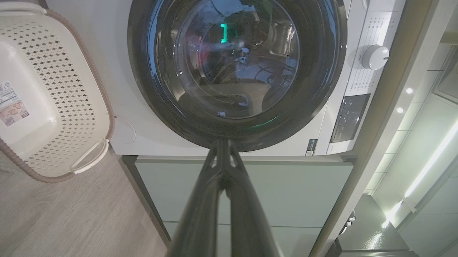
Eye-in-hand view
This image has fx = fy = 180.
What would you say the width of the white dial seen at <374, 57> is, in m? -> about 0.059 m
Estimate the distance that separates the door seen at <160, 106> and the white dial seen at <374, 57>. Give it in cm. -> about 52.8 cm
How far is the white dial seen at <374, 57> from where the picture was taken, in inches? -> about 15.4 in
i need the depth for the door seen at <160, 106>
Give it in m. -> about 0.462 m
